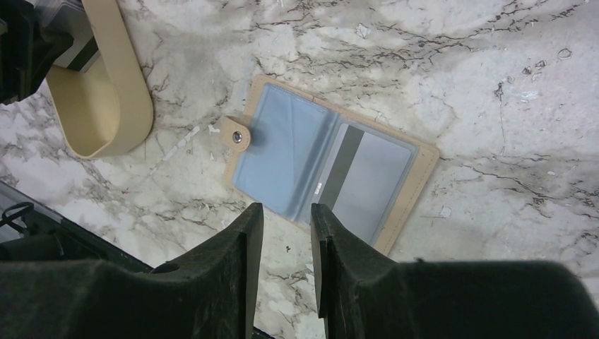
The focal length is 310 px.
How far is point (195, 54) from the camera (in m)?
0.290
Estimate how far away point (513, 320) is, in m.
0.030
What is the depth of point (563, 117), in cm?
17.6
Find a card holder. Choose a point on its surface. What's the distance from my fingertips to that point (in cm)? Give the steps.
Where the fingertips would meet: pixel (287, 209), depth ≈ 14.9 cm
Card holder: pixel (323, 157), depth ≈ 23.7 cm
Forward = object depth - fingertip depth = 23.7 - 14.9 = 8.8 cm
Right of the fingertips ≈ 2.3 cm
Down from the fingertips ≈ -2.9 cm
Distance = sqrt(forward^2 + right^2 + down^2) = sqrt(8.8^2 + 2.3^2 + (-2.9)^2) = 9.5 cm
